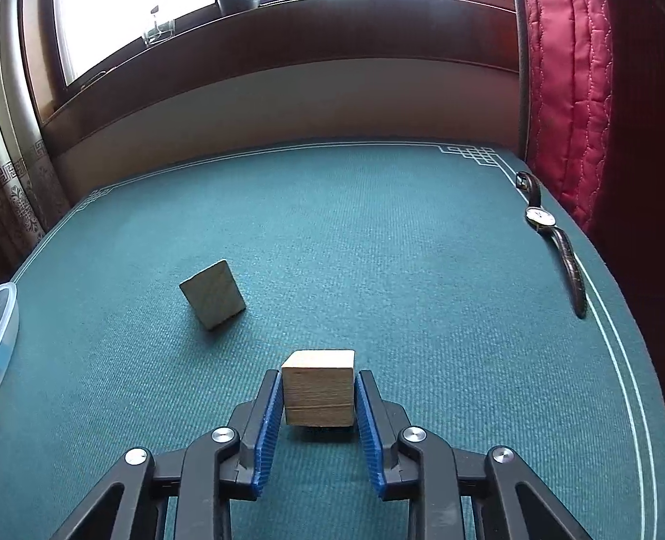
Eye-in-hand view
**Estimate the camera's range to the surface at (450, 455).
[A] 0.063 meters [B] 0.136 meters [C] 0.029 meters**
[A]

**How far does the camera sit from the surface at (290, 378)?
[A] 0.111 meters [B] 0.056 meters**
[A]

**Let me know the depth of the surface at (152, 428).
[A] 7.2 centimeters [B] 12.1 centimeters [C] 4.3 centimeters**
[B]

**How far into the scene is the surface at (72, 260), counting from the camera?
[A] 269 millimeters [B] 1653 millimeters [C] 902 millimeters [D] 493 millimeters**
[A]

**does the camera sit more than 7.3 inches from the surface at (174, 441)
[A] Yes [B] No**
[B]

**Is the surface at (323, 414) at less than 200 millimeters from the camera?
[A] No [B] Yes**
[B]

